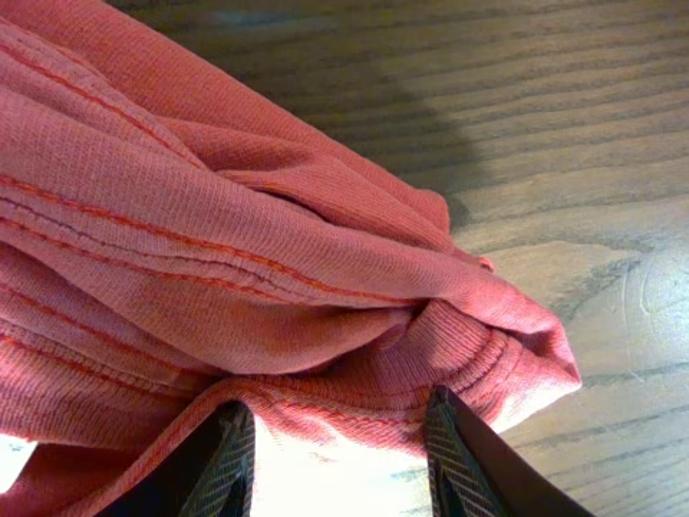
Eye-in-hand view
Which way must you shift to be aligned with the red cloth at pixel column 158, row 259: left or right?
Left
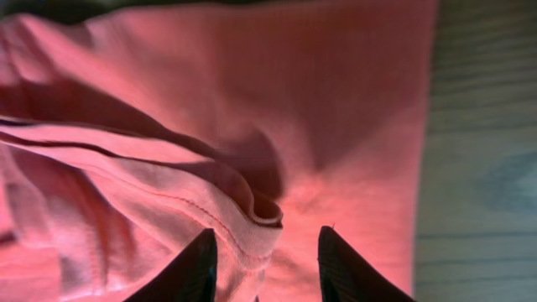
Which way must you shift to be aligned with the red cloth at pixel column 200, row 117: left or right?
Left
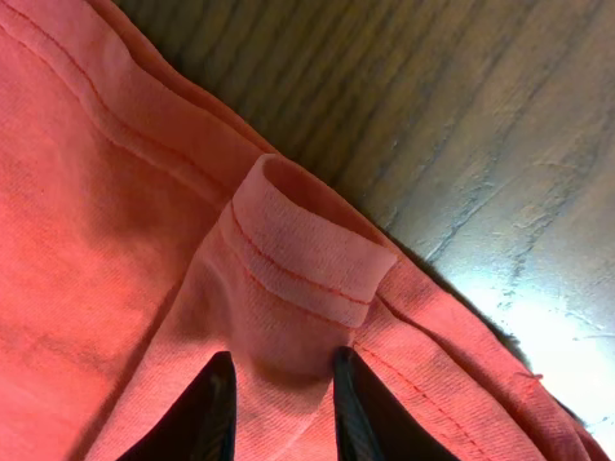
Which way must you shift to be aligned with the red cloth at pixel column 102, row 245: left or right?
Left
